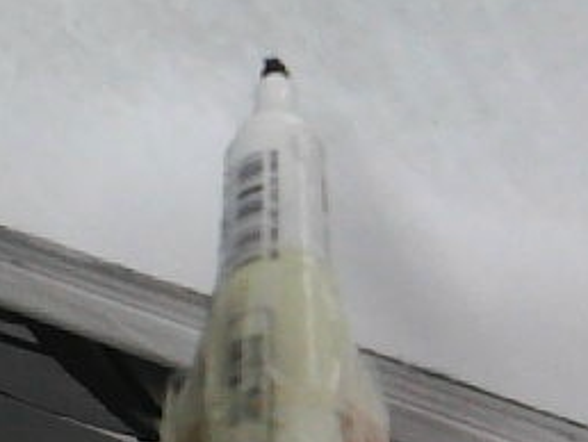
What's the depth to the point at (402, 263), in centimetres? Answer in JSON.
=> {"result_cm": 23.1}
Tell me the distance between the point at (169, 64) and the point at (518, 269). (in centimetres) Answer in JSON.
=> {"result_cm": 8.2}
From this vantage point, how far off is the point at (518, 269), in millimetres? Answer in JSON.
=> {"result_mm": 222}
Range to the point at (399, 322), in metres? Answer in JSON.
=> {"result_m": 0.237}
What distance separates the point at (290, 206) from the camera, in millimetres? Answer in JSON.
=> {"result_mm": 145}
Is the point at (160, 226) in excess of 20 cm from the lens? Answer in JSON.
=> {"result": true}
